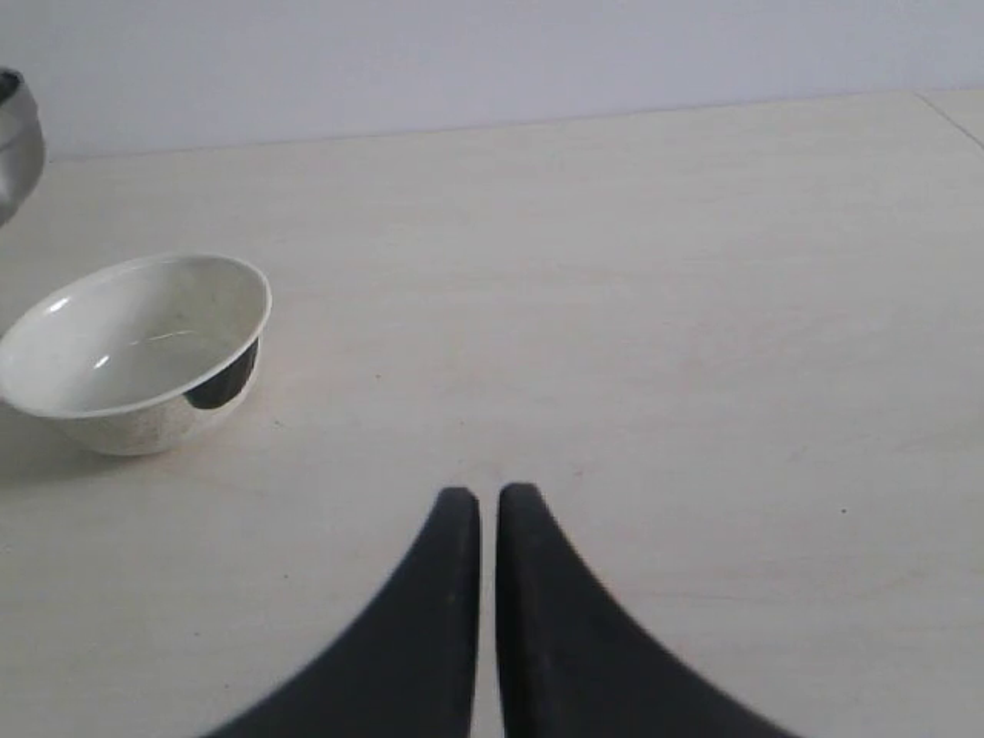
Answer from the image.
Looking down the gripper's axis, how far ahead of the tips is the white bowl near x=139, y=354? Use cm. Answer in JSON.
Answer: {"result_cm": 28.4}
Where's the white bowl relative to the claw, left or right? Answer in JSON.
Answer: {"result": "left"}
